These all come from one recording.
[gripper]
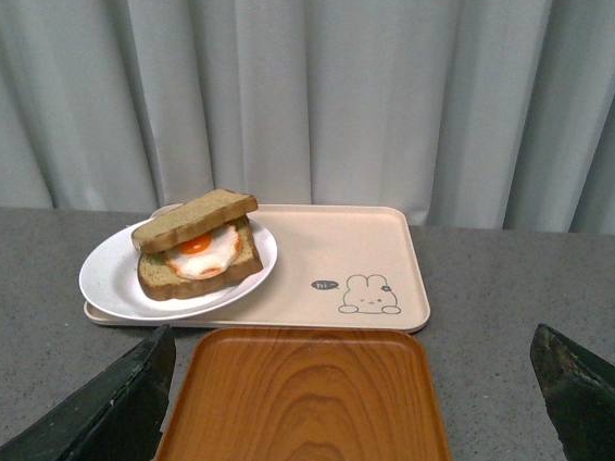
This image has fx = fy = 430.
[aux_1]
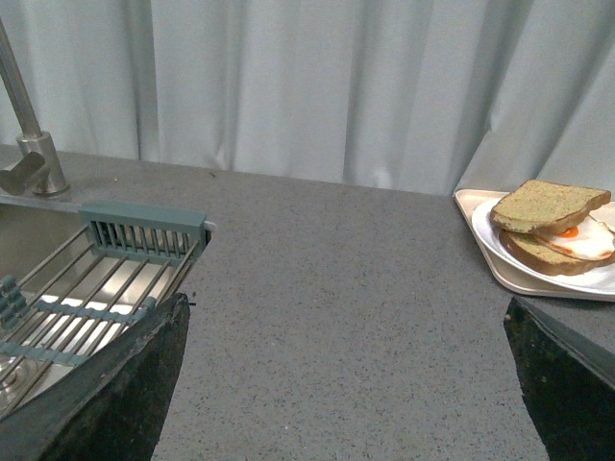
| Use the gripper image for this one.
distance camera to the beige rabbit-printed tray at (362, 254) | 56.9 cm |
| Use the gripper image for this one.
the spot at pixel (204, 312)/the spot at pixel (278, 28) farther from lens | the spot at pixel (278, 28) |
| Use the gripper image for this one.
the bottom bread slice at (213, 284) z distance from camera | 48.5 cm |
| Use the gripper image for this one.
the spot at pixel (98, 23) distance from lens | 54.7 cm |
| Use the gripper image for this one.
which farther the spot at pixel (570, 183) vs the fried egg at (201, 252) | the spot at pixel (570, 183) |
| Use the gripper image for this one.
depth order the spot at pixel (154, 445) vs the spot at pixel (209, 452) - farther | the spot at pixel (209, 452) |
